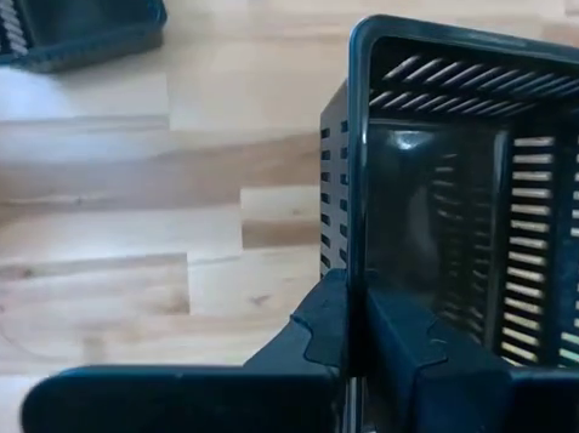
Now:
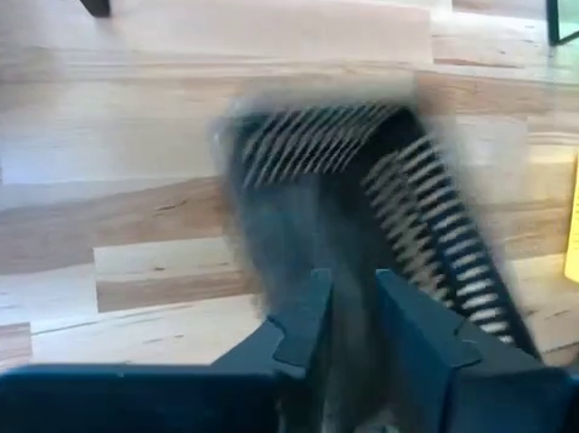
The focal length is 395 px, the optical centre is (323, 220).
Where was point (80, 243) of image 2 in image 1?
[230, 184]
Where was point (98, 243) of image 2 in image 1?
[245, 184]
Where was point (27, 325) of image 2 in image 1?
[184, 255]
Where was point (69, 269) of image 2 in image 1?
[220, 208]
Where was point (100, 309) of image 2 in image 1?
[243, 246]
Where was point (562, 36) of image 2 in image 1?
out of view
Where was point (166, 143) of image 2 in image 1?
[306, 95]
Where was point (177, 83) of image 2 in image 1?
[316, 39]
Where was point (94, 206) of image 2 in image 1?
[242, 151]
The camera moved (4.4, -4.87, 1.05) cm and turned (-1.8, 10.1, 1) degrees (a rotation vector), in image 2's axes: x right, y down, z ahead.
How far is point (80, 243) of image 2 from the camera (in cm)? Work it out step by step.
Match in image 1: (230, 184)
Lens distortion: small
With the camera's turn undone = (230, 184) rotated by (1.8, -10.1, -1) degrees = (151, 171)
Shift in y = 171 - 243 = -72 px
Pixels from centre = 171 - 220 = -49 px
Depth = (focal length · move down - pixels from centre · move ahead) / shift = (395 · (-4.87) - (-49) · 1.05) / (-72) = (-1923.65 - (-51.45)) / (-72) = -1872.2 / (-72) = 26.0 cm
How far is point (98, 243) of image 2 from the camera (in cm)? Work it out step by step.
Match in image 1: (245, 184)
Lens distortion: small
With the camera's turn undone = (245, 184) rotated by (1.8, -10.1, -1) degrees = (168, 171)
Shift in y = 171 - 243 = -72 px
Pixels from centre = 171 - 220 = -49 px
Depth = (focal length · move down - pixels from centre · move ahead) / shift = (395 · (-4.87) - (-49) · 1.05) / (-72) = (-1923.65 - (-51.45)) / (-72) = -1872.2 / (-72) = 26.0 cm
